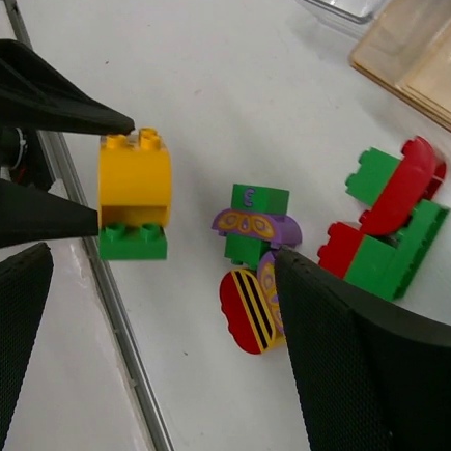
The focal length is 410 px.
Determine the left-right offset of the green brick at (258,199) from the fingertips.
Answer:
Probably 63 mm to the right.
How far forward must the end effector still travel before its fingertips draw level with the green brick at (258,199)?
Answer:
112 mm.
